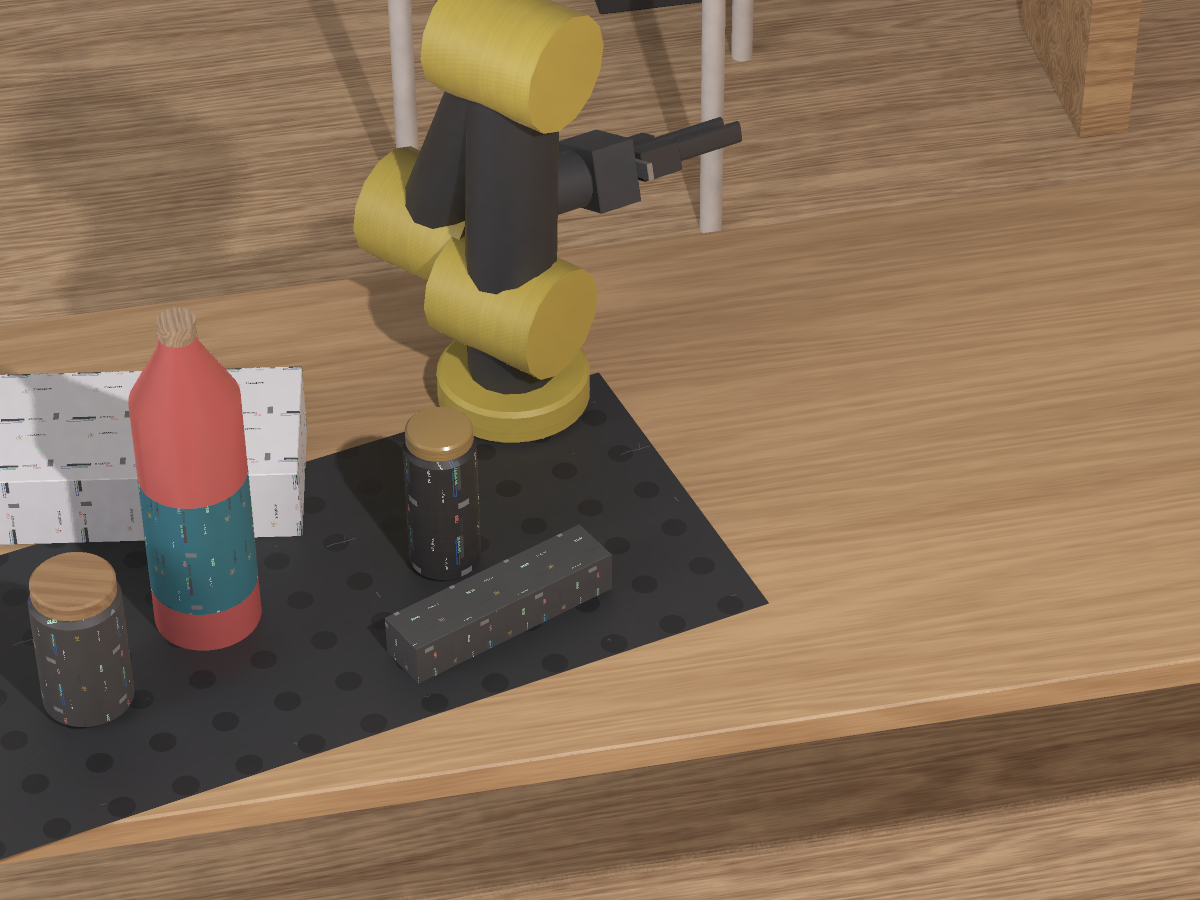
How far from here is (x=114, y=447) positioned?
3.04 metres

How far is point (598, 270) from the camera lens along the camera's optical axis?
3337mm

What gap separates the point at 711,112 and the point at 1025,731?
0.94 m

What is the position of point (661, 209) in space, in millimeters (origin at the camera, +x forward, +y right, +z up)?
(4554, 77, 302)

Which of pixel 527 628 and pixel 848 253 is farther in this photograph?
pixel 848 253

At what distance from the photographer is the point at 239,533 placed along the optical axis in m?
2.90

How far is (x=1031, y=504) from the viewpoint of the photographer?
121.53 inches

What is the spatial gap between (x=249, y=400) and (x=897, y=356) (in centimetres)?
58.5

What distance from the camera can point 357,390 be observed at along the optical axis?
3.21 metres

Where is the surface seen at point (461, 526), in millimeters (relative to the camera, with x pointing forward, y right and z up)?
(2980, -114, -63)

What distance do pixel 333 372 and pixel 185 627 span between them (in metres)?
0.37

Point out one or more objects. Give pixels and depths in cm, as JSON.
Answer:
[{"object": "jar", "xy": [442, 493], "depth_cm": 295.0}, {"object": "bottle", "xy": [194, 491], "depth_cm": 284.7}]

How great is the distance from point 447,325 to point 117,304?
4.519ft

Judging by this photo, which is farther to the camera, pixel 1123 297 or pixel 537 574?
pixel 1123 297

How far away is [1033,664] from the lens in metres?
2.94

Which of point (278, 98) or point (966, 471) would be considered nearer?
point (966, 471)

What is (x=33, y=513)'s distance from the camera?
303.6 cm

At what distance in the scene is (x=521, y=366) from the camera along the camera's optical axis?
10.149 feet
